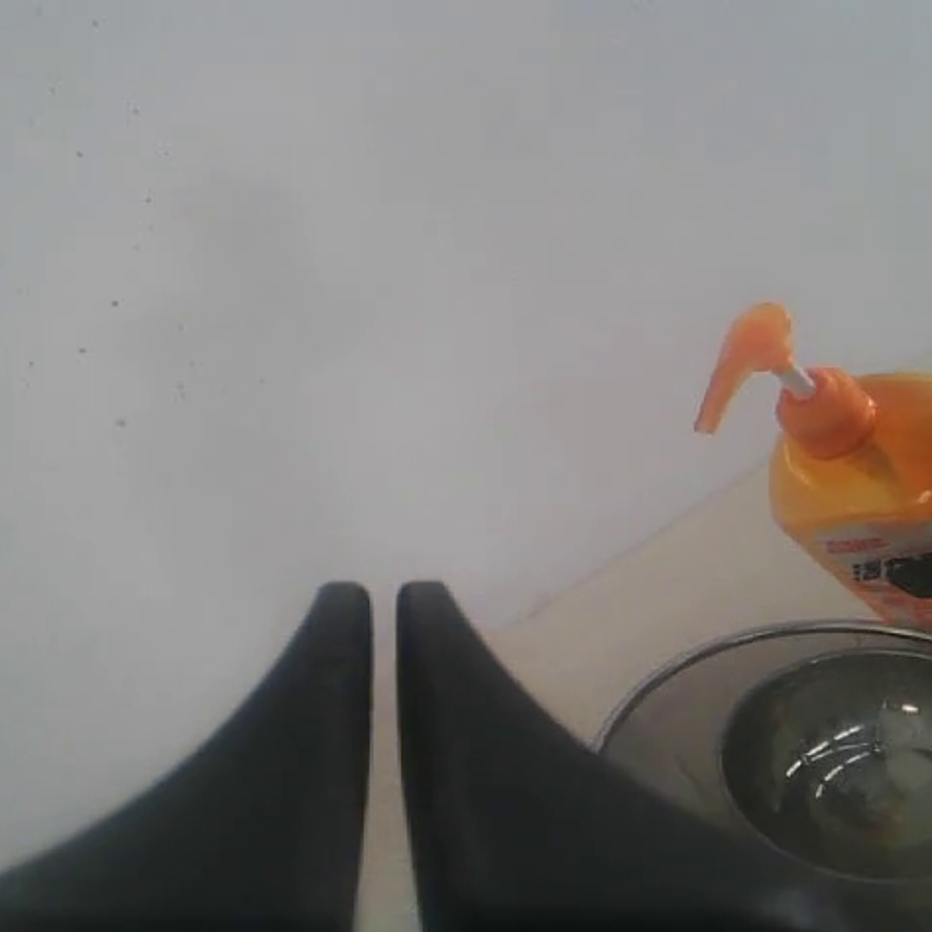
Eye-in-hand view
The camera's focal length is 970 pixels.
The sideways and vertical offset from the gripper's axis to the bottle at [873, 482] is 21 centimetres right and 10 centimetres down.
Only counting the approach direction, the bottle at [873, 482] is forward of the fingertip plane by 29 centimetres.
